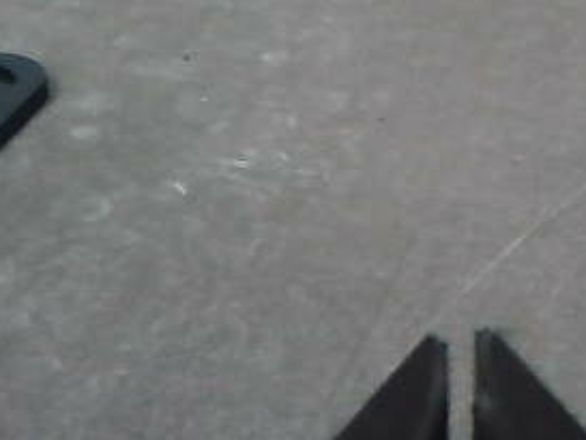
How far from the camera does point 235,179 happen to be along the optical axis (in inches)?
15.32

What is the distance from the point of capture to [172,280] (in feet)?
1.119

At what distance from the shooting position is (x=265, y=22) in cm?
50.4

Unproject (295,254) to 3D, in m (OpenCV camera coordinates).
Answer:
(0.001, 0.012, 0.350)

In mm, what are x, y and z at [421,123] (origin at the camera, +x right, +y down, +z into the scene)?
(56, -42, 423)

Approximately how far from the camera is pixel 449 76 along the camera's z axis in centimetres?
45.8

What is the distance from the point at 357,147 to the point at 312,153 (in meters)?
0.020

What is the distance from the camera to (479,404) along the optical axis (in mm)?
105

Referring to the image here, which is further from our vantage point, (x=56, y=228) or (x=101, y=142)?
(x=101, y=142)

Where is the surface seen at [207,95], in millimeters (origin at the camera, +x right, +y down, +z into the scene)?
(-38, -56, 442)

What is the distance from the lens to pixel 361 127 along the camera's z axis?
1.382 ft

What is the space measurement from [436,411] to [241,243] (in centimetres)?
25.4

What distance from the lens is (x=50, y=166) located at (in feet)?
1.305

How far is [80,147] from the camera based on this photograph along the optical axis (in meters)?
0.409

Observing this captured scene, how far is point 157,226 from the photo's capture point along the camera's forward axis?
0.365m

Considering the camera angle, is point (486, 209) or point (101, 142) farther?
point (101, 142)

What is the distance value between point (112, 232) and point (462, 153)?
14.2 cm

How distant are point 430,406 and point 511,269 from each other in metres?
0.245

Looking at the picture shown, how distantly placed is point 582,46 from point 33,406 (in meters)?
0.323

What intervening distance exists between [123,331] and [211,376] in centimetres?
3.5
